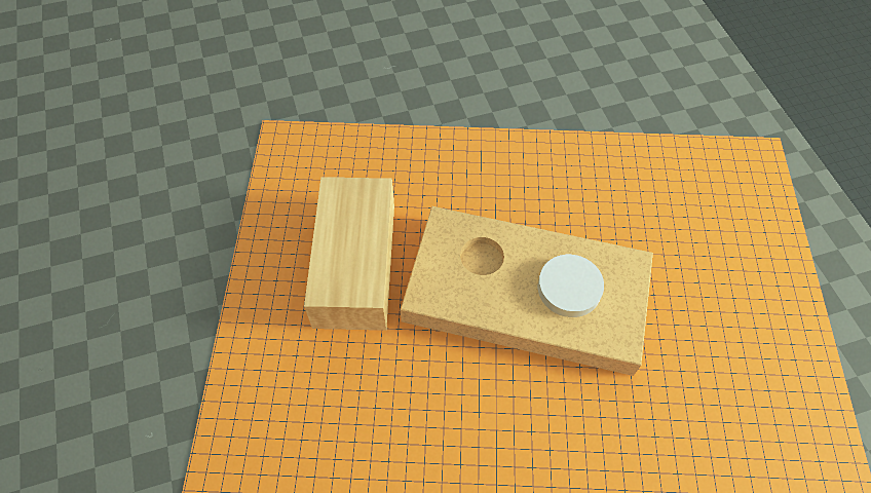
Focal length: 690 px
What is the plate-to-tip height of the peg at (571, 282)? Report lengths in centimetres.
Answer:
0.7
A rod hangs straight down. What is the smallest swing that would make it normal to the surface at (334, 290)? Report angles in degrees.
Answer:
0
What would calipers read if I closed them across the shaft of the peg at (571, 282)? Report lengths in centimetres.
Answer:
3.1
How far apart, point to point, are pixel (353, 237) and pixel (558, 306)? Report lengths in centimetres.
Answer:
10.4
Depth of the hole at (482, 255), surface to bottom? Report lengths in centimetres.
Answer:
0.6
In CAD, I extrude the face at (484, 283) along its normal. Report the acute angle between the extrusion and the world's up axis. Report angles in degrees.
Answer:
0
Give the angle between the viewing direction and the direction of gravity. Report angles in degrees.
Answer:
30
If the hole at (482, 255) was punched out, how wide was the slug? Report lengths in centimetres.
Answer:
2.2
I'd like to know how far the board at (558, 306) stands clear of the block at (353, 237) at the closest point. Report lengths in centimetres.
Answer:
0.7
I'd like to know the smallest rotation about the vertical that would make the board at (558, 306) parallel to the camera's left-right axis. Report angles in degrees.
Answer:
14
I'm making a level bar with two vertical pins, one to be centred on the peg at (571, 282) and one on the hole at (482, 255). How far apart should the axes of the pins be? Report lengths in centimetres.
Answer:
4.6
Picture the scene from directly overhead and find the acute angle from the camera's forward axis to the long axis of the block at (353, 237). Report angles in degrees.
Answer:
1
